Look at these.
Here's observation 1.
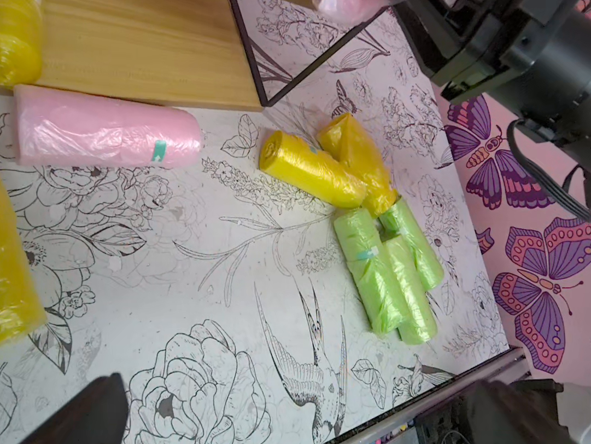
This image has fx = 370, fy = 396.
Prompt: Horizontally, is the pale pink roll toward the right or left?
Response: Left.

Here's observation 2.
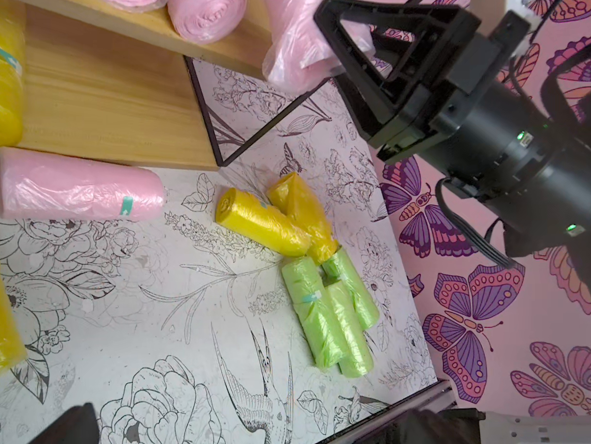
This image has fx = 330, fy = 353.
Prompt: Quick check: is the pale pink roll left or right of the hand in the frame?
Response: Left.

